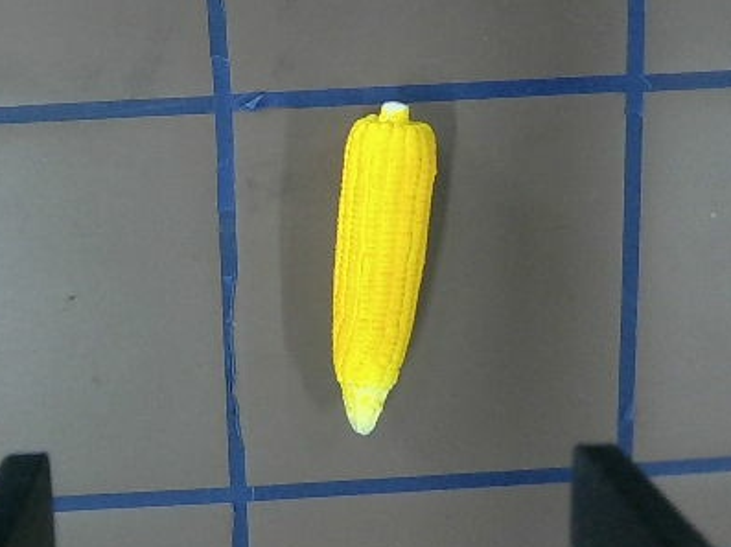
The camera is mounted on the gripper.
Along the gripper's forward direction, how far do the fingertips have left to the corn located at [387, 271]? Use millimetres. 297
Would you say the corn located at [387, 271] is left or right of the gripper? right
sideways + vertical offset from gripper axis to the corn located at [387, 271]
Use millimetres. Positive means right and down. 63, 32
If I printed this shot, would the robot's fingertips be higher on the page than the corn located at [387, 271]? no
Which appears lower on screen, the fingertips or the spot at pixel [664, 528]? the spot at pixel [664, 528]
